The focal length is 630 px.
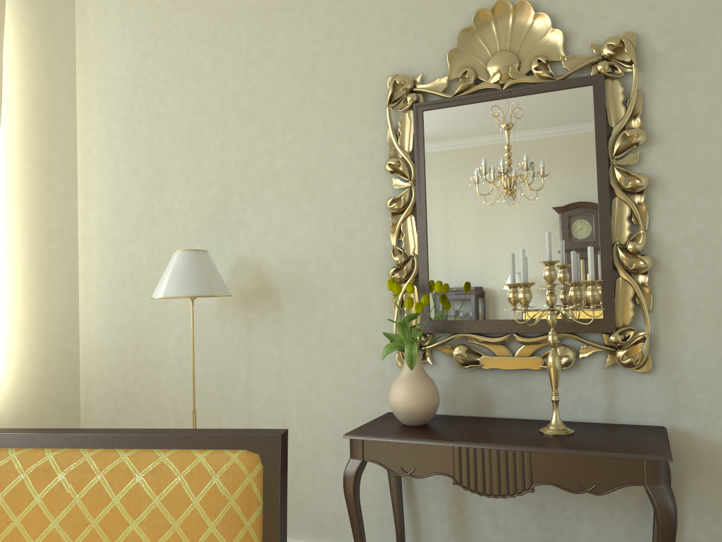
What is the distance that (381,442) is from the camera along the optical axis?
2.38m

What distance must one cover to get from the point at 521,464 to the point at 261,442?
4.60ft

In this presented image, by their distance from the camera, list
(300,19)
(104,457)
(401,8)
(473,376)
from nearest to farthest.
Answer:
(104,457) < (473,376) < (401,8) < (300,19)

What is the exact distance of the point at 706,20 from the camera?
2.43 metres

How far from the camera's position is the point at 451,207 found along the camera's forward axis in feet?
9.11

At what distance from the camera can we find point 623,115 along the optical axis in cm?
251

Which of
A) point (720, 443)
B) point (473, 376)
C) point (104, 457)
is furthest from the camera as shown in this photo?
point (473, 376)

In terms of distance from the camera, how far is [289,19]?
3203 millimetres

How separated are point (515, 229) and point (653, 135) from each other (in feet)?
2.13

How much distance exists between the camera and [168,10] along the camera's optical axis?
139 inches

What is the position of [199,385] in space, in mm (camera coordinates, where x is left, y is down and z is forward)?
(875, 619, 3379)

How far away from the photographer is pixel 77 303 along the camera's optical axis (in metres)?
3.75

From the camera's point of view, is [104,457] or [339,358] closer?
[104,457]

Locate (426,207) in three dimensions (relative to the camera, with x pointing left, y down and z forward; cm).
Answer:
(-29, -29, 283)

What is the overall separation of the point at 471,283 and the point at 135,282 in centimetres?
197

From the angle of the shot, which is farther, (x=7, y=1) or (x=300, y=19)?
(x=7, y=1)

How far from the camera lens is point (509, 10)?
8.92 ft

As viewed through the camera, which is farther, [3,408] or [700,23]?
[3,408]

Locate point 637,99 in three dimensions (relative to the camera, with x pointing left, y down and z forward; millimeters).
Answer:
(-1109, -689, 2511)

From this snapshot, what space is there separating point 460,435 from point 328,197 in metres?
1.33

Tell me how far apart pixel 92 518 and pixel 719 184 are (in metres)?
2.40

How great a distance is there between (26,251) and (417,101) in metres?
2.45

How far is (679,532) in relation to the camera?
2.43m
